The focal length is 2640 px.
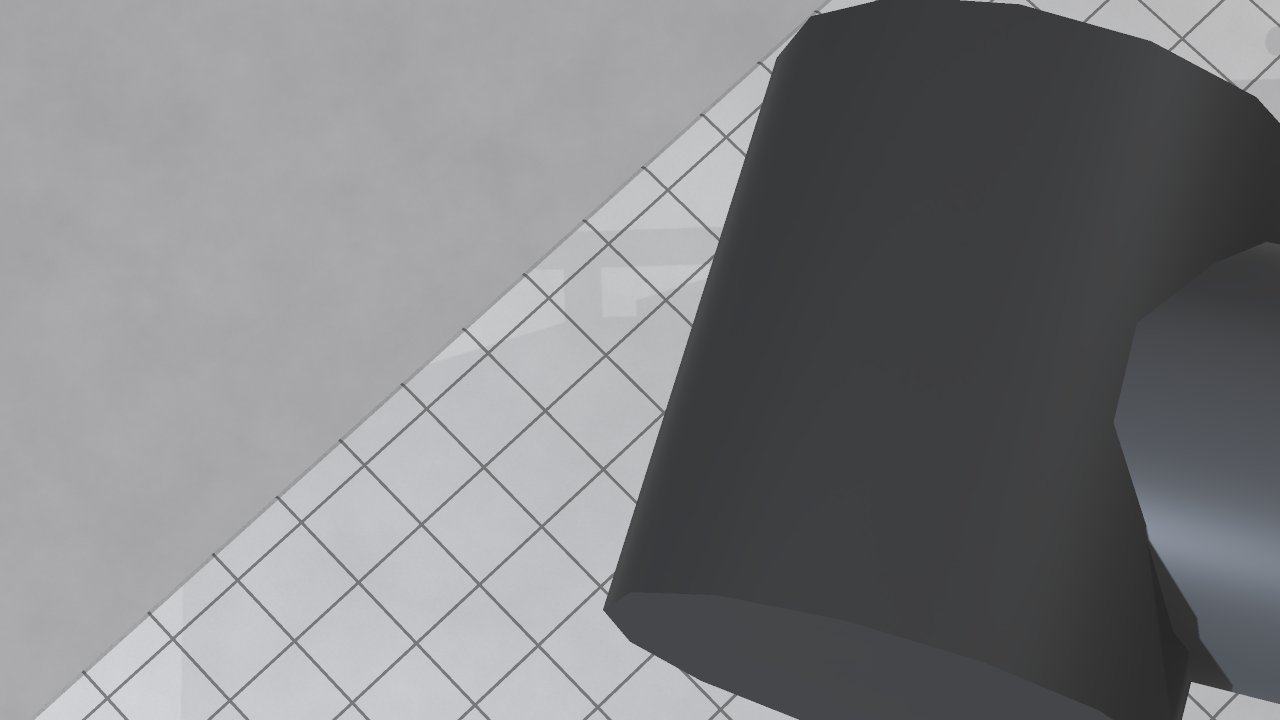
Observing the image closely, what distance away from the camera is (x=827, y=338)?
1.205 feet

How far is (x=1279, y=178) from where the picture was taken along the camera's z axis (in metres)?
0.387

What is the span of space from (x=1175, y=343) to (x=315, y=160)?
1329 mm

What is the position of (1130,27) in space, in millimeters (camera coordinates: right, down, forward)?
(188, -127, 1009)

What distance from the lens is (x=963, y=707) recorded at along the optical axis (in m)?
0.380

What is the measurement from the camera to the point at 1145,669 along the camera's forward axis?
1.192ft

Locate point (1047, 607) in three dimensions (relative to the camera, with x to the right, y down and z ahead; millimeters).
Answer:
(55, 33, 353)

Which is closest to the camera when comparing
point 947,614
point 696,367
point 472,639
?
point 947,614

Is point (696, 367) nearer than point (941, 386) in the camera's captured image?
No

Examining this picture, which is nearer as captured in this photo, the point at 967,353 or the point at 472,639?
the point at 967,353

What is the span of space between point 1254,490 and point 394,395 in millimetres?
634

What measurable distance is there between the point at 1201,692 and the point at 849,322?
605 mm

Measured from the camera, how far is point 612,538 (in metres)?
0.951

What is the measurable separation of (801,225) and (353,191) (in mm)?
1291

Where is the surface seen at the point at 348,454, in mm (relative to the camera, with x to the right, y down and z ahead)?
(-106, 34, 960)

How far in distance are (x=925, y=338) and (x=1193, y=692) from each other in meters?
0.606

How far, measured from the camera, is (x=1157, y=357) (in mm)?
364

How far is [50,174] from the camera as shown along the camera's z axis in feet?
5.431

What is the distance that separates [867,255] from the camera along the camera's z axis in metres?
0.370

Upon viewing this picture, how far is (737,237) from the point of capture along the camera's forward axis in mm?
393

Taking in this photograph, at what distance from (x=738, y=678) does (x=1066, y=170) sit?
0.322 ft

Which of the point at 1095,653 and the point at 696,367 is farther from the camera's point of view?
the point at 696,367

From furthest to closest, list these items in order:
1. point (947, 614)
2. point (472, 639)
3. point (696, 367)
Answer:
point (472, 639) > point (696, 367) > point (947, 614)
